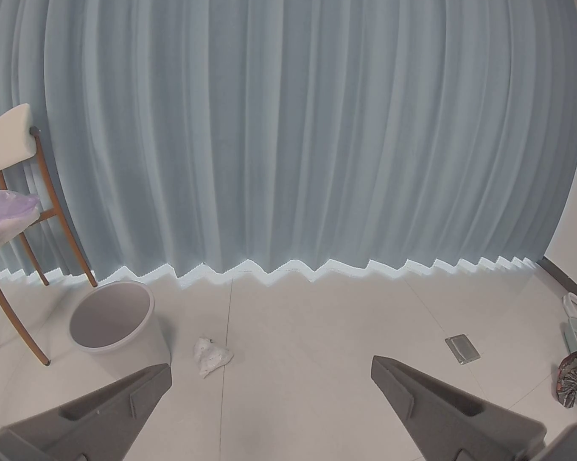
Between the point at [266, 181] and the point at [351, 289], the one more in the foreground is the point at [266, 181].
The point at [448, 136] sits seventy-two centimetres from the camera.
Depth-wise, of the point at [308, 83] and the point at [348, 384], the nearer is the point at [348, 384].
The range from the camera to the point at [322, 294] is eighty-three centimetres.
The camera sees the point at [373, 292] at a depth of eighty-four centimetres.
